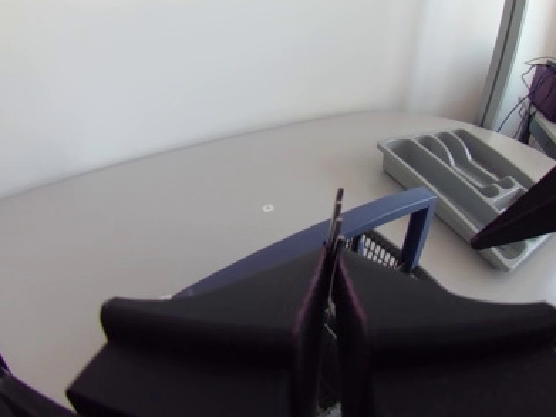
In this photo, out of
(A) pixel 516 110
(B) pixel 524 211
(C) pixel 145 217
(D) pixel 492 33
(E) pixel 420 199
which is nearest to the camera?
(B) pixel 524 211

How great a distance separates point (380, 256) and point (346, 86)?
2.037 ft

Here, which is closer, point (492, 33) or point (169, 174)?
point (169, 174)

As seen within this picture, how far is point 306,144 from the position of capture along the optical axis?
715 millimetres

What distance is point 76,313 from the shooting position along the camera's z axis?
366 millimetres

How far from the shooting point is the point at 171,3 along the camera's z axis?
0.508 meters

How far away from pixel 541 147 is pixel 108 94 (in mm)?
1533

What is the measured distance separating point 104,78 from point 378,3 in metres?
0.694

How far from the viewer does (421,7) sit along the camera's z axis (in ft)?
2.473

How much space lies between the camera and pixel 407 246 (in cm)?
28.3

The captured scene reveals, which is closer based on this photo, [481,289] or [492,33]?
[481,289]

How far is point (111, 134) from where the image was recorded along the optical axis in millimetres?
610

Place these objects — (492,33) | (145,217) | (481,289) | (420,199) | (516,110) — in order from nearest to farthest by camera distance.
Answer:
1. (420,199)
2. (481,289)
3. (145,217)
4. (492,33)
5. (516,110)

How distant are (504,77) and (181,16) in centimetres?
89.2

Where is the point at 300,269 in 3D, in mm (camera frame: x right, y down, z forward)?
(6, 16, 85)

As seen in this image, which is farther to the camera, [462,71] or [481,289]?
[462,71]

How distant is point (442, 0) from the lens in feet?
2.506

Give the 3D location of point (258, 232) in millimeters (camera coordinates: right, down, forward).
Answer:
(-31, 38, 500)

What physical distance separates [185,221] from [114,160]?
275 millimetres

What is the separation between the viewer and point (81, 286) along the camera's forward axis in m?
0.400

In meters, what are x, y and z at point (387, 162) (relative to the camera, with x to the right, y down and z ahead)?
(0.216, -0.088, 0.607)

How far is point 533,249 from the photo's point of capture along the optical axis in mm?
414

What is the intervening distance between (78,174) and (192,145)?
0.274 meters
